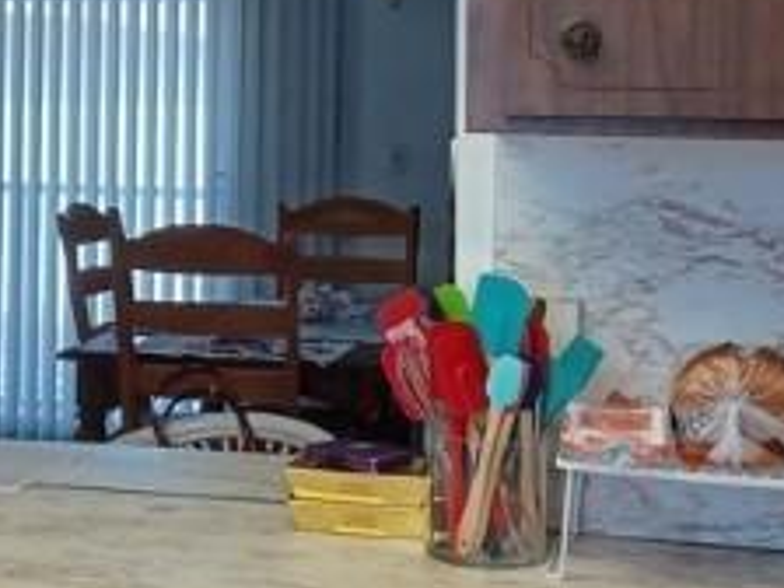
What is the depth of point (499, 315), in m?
1.99
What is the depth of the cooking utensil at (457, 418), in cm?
197.9
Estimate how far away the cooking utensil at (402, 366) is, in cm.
203.6
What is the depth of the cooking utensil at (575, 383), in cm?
199.0
